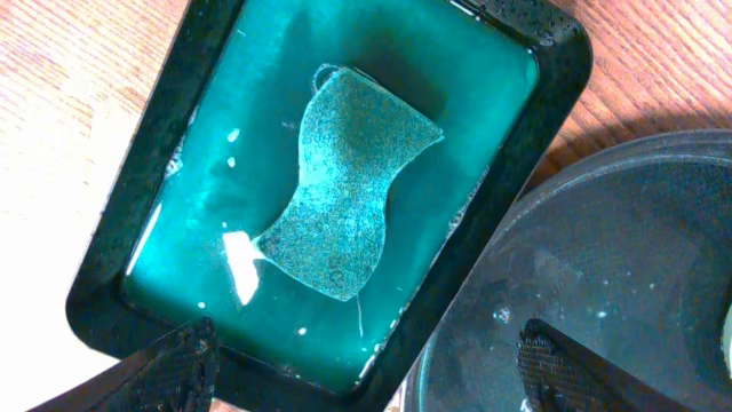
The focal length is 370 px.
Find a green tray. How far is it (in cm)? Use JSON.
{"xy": [149, 196], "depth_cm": 21.4}
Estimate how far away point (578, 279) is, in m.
0.252
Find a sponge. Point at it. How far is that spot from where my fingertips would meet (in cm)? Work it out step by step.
Where the fingertips would meet: at (366, 337), depth ≈ 9.5 cm
Sponge: at (343, 196), depth ≈ 22.5 cm
Ahead = object depth - fingertip depth = 22.5 - 9.5 = 13.0 cm
Right of the fingertips ≈ -1.5 cm
Down from the fingertips ≈ -4.0 cm
Distance = √(ahead² + right² + down²) = √(13.0² + (-1.5)² + (-4.0)²) = 13.7 cm
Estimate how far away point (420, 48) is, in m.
0.214
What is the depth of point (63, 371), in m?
0.244
